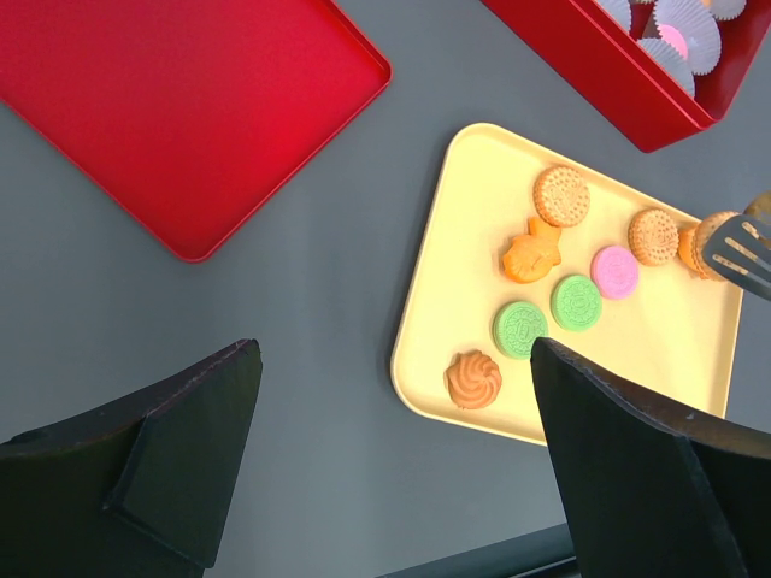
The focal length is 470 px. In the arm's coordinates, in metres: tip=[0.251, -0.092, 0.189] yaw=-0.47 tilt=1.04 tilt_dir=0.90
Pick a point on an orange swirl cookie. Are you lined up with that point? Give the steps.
Orange swirl cookie: pixel (475, 379)
Going straight down, the gripper lands at: (313, 351)
Offset right in the image ~ 0.111 m
Offset up in the image ~ -0.021 m
Image right, in the arm's axes = (cos(yaw), sin(yaw)) = (cos(-0.47), sin(-0.47)) = (0.892, -0.453)
Image up, in the arm's axes = (-sin(yaw), cos(yaw)) = (0.453, 0.892)
Move = offset right * image right + offset up * image up = 0.111 * (0.892, -0.453) + (-0.021) * (0.453, 0.892) = (0.089, -0.069) m
New position = tip + move = (0.251, -0.092) + (0.089, -0.069) = (0.340, -0.161) m
Distance to move = sqrt(0.089**2 + (-0.069)**2) = 0.113 m
Lined up (within 0.02 m)? 0.113 >= 0.02, so no
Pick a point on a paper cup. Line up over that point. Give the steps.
Paper cup: pixel (681, 69)
Going straight down, the gripper lands at: (313, 351)
Offset right in the image ~ 0.296 m
Offset up in the image ~ 0.234 m
Image right, in the arm's axes = (cos(yaw), sin(yaw)) = (cos(-0.47), sin(-0.47)) = (0.892, -0.453)
Image up, in the arm's axes = (-sin(yaw), cos(yaw)) = (0.453, 0.892)
Move = offset right * image right + offset up * image up = 0.296 * (0.892, -0.453) + 0.234 * (0.453, 0.892) = (0.370, 0.075) m
New position = tip + move = (0.251, -0.092) + (0.370, 0.075) = (0.621, -0.017) m
Distance to move = sqrt(0.370**2 + 0.075**2) = 0.378 m
Lined up before the move (within 0.02 m)? 0.378 >= 0.02, so no
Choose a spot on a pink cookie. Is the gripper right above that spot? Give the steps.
Pink cookie: pixel (614, 265)
Going straight down, the gripper lands at: (313, 351)
Offset right in the image ~ 0.242 m
Offset up in the image ~ 0.069 m
Image right, in the arm's axes = (cos(yaw), sin(yaw)) = (cos(-0.47), sin(-0.47)) = (0.892, -0.453)
Image up, in the arm's axes = (-sin(yaw), cos(yaw)) = (0.453, 0.892)
Move = offset right * image right + offset up * image up = 0.242 * (0.892, -0.453) + 0.069 * (0.453, 0.892) = (0.247, -0.048) m
New position = tip + move = (0.251, -0.092) + (0.247, -0.048) = (0.498, -0.140) m
Distance to move = sqrt(0.247**2 + (-0.048)**2) = 0.252 m
Lined up (within 0.02 m)? 0.252 >= 0.02, so no
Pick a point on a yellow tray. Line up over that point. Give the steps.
Yellow tray: pixel (667, 337)
Going straight down, the gripper lands at: (313, 351)
Offset right in the image ~ 0.304 m
Offset up in the image ~ 0.010 m
Image right, in the arm's axes = (cos(yaw), sin(yaw)) = (cos(-0.47), sin(-0.47)) = (0.892, -0.453)
Image up, in the arm's axes = (-sin(yaw), cos(yaw)) = (0.453, 0.892)
Move = offset right * image right + offset up * image up = 0.304 * (0.892, -0.453) + 0.010 * (0.453, 0.892) = (0.276, -0.129) m
New position = tip + move = (0.251, -0.092) + (0.276, -0.129) = (0.527, -0.221) m
Distance to move = sqrt(0.276**2 + (-0.129)**2) = 0.305 m
Lined up before the move (within 0.02 m)? 0.305 >= 0.02, so no
